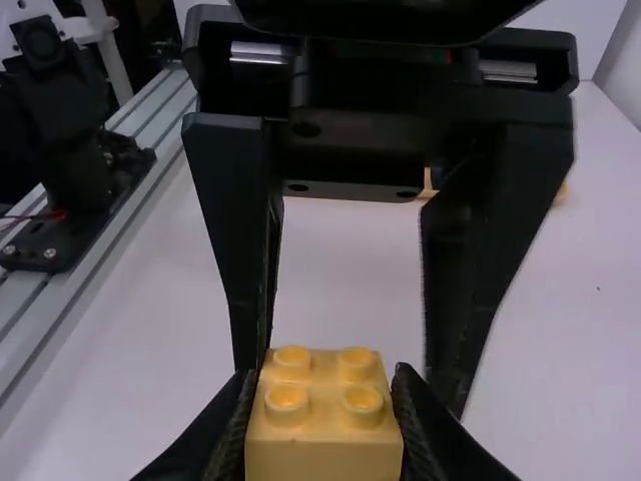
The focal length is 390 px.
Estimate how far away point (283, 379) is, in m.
0.091
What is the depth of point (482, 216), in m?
0.103
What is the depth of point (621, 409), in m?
0.292
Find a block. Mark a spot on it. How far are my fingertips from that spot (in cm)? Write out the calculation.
Where the fingertips would meet: at (324, 389), depth ≈ 9.5 cm
Block: at (323, 445), depth ≈ 7.4 cm
Forward = object depth − fingertip depth = 7.4 − 9.5 = -2.1 cm
Right of the fingertips ≈ 0.0 cm
Down from the fingertips ≈ 0.3 cm
Distance = √(forward² + right² + down²) = √((-2.1)² + 0.0² + 0.3²) = 2.1 cm
